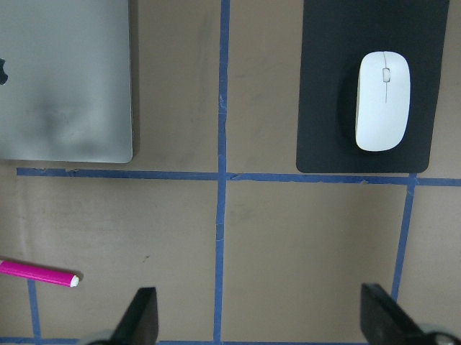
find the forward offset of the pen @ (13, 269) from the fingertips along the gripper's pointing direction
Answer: 0.256 m
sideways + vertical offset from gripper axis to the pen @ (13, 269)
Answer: Left: 0.291 m, down: 0.089 m
